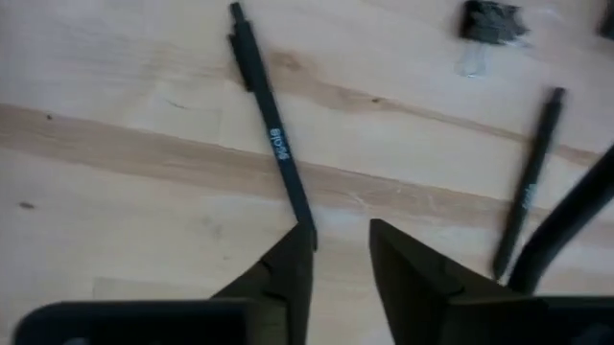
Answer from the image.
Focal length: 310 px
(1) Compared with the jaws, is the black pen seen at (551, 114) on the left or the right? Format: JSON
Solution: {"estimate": "right"}
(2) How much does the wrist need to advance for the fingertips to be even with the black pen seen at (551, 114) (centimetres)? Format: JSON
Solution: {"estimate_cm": 11.1}
